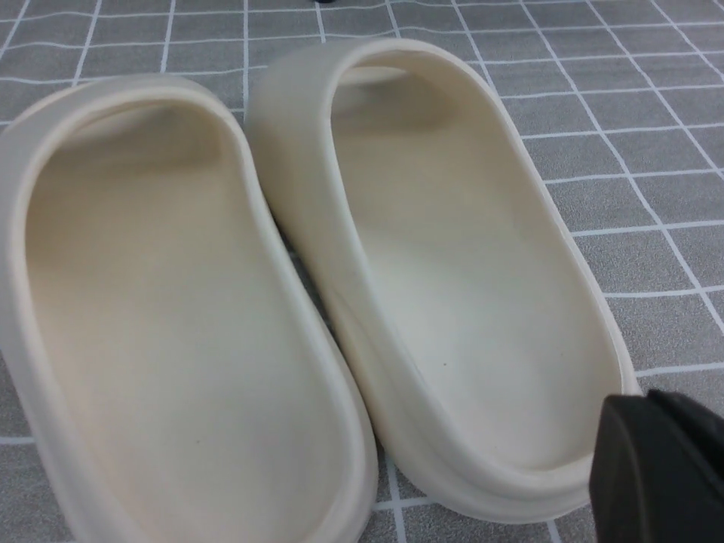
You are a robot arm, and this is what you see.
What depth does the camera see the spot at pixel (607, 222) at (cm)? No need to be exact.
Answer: 33 cm
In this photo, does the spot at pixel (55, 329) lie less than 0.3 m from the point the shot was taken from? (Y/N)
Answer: Y
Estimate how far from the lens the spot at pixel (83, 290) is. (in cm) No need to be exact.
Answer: 25 cm
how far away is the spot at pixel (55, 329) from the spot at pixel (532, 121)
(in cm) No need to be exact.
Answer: 27 cm
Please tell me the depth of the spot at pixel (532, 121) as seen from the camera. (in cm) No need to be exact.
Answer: 39 cm
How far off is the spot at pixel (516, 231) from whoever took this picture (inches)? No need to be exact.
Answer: 11 in
